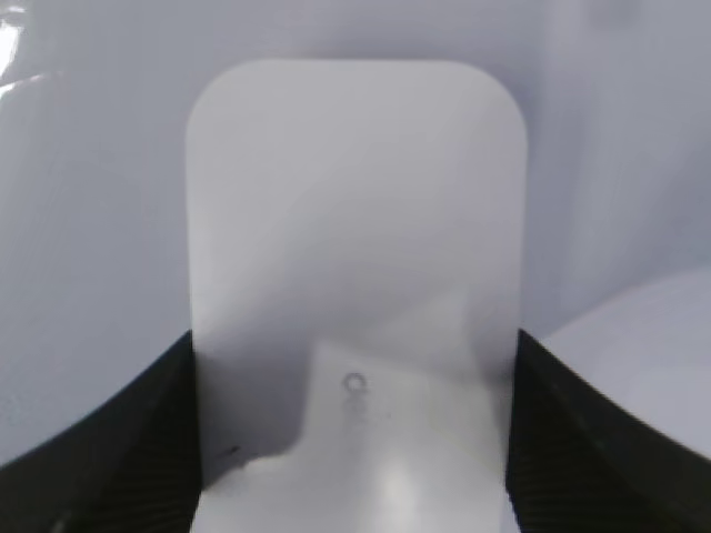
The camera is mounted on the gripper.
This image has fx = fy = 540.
- depth of the eraser at pixel (356, 254) (cm): 9.7
- viewer distance to point (218, 468) (cm): 10.5
- depth at point (654, 149) (cm): 12.4
- depth at point (117, 406) (cm): 8.5
- foreground pick, point (339, 158) vs point (94, 494): point (94, 494)
- sensor-to-point (282, 108) distance (cm): 9.3
- point (197, 195) distance from lens (cm): 9.5
- point (339, 158) ↔ the eraser at pixel (356, 254) distance (cm): 1.7
